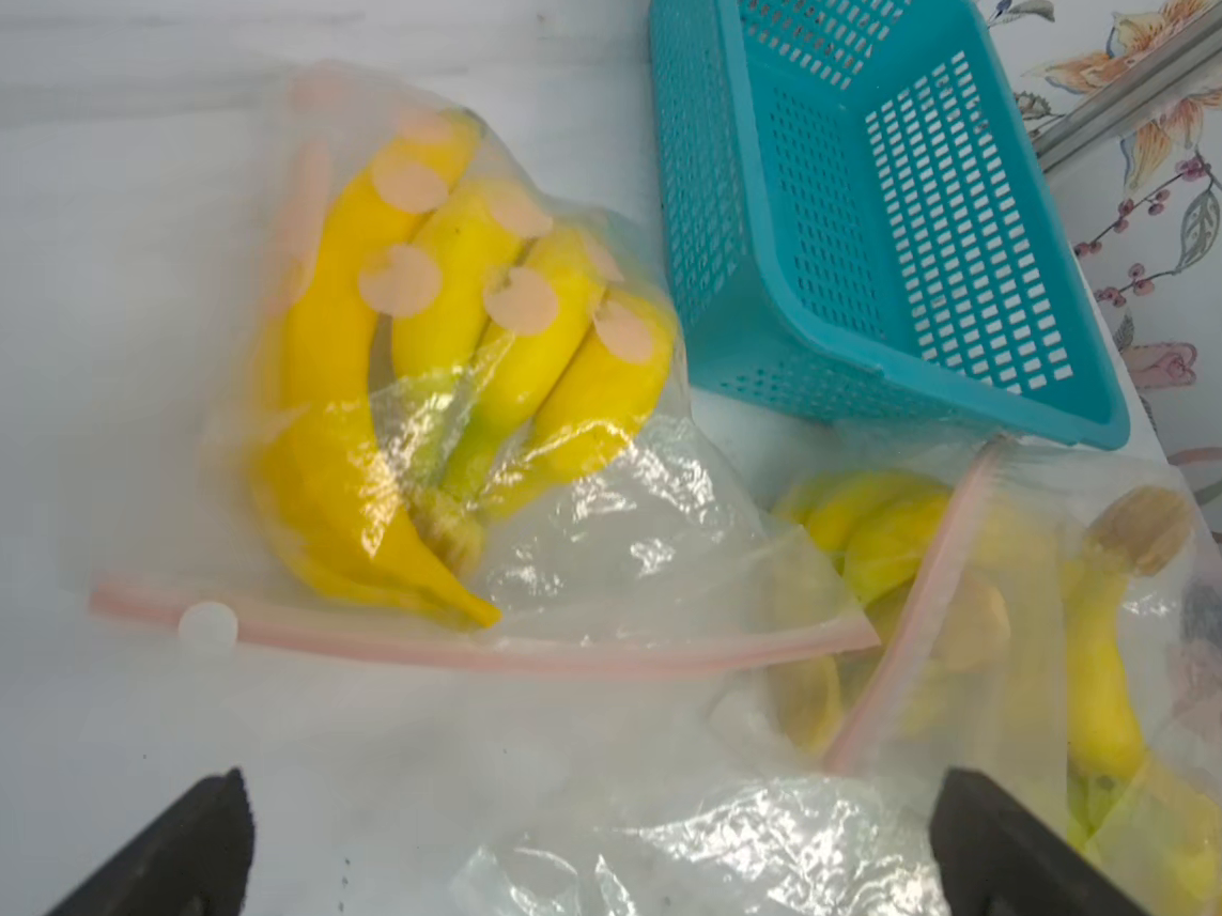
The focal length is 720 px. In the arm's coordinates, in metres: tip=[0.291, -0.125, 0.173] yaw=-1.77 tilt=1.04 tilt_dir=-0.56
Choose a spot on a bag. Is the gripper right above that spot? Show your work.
Bag: at (408, 467)
Spot straight below the gripper: (317, 807)
Gap right in the picture ≈ -0.003 m
Gap up in the picture ≈ 0.083 m
Picture right, in the arm's axes = (cos(yaw), sin(yaw)) = (cos(-1.77), sin(-1.77)) = (-0.198, -0.980)
Picture up, in the arm's axes = (-sin(yaw), cos(yaw)) = (0.980, -0.198)
Move = gap right × picture right + gap up × picture up = -0.003 × (-0.198, -0.980) + 0.083 × (0.980, -0.198) = (0.082, -0.013) m
Goal = tip + move = (0.291, -0.125) + (0.082, -0.013) = (0.373, -0.138) m
Length of the move = √(0.082² + (-0.013)²) = 0.083 m
Lined up (within 0.02 m)? 0.083 ≥ 0.02, so no
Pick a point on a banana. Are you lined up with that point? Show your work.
Banana: at (323, 471)
Spot straight below the gripper: (317, 807)
Gap right in the picture ≈ -0.025 m
Gap up in the picture ≈ 0.078 m
Picture right, in the arm's axes = (cos(yaw), sin(yaw)) = (cos(-1.77), sin(-1.77)) = (-0.198, -0.980)
Picture up, in the arm's axes = (-sin(yaw), cos(yaw)) = (0.980, -0.198)
Move = gap right × picture right + gap up × picture up = -0.025 × (-0.198, -0.980) + 0.078 × (0.980, -0.198) = (0.081, 0.009) m
Goal = tip + move = (0.291, -0.125) + (0.081, 0.009) = (0.372, -0.116) m
Length of the move = √(0.081² + 0.009²) = 0.081 m
Lined up (within 0.02 m)? 0.081 ≥ 0.02, so no
